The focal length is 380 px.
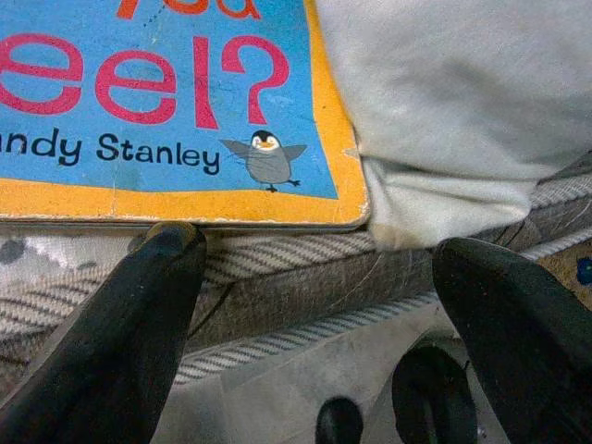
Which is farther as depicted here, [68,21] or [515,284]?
[68,21]

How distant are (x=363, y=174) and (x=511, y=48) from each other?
0.172 ft

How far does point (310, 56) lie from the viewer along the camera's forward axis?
126mm

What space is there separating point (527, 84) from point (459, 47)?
23mm

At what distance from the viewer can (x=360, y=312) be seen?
16.3 cm

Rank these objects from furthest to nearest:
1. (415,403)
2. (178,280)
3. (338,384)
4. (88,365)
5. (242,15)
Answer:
1. (338,384)
2. (415,403)
3. (242,15)
4. (178,280)
5. (88,365)

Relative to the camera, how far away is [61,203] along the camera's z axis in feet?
0.315

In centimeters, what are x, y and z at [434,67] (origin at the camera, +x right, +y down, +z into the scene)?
(3.6, -4.1, 9.9)

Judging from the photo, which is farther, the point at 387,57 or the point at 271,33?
the point at 271,33

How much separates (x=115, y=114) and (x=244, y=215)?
46 millimetres

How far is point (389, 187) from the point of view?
0.127 metres

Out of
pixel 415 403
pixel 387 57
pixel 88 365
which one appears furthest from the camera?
pixel 415 403

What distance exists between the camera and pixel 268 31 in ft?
0.412

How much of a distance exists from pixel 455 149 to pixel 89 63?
0.373 feet

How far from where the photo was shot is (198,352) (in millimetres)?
144

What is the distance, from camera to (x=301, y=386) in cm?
57.8

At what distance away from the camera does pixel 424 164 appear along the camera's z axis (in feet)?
0.402

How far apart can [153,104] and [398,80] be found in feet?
0.233

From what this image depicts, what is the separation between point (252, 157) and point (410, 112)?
49 millimetres

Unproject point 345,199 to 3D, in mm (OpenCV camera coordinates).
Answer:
(15, -7, 120)

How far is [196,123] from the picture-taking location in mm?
113

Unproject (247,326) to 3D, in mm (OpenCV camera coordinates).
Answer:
(-18, 37, 130)

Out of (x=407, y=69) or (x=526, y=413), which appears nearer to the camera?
(x=526, y=413)
